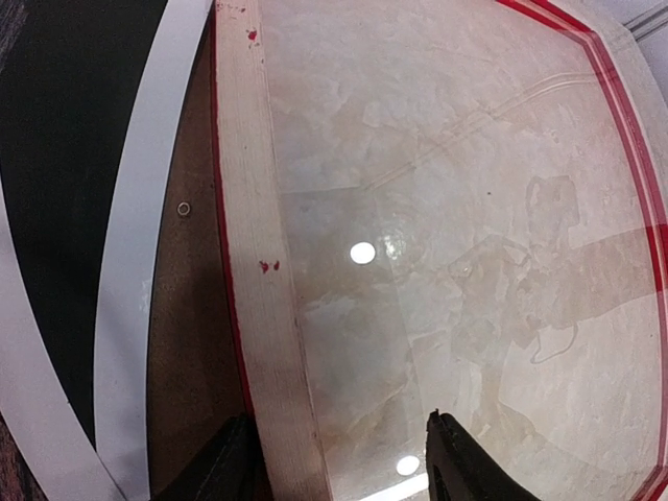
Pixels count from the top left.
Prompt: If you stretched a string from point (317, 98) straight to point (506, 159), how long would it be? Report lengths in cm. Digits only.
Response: 9.8

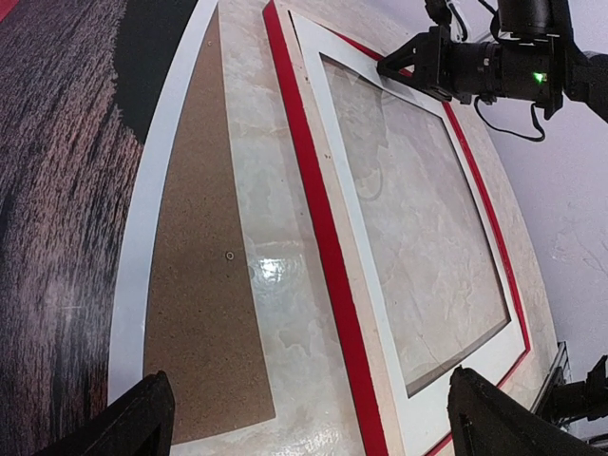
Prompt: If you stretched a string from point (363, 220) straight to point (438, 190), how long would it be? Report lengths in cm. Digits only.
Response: 15.8

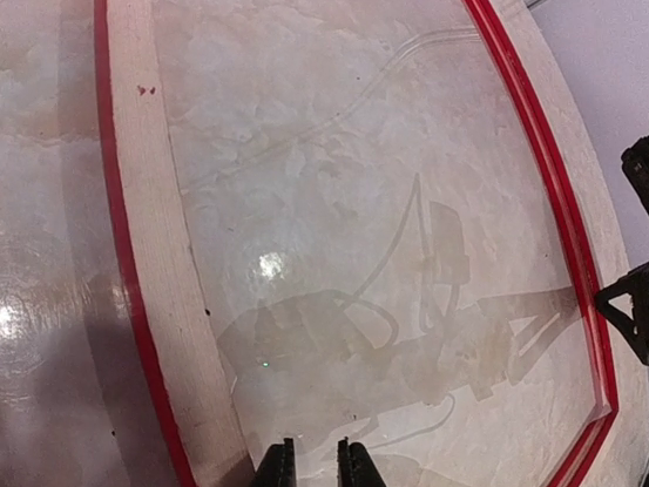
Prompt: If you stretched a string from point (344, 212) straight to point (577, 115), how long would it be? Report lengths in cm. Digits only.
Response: 48.5

